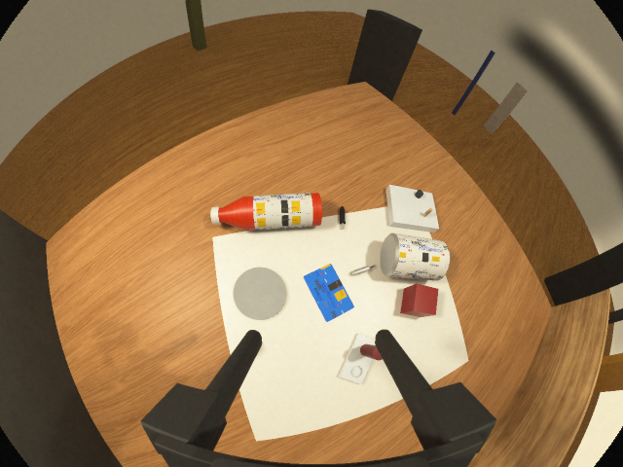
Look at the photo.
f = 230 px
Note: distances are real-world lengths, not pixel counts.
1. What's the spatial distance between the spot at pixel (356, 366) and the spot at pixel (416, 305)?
13.8 centimetres.
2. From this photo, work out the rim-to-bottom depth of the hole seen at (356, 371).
0.5 centimetres.
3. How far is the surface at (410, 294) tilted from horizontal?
90°.
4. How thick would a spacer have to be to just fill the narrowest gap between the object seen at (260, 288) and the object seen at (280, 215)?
6.3 centimetres.
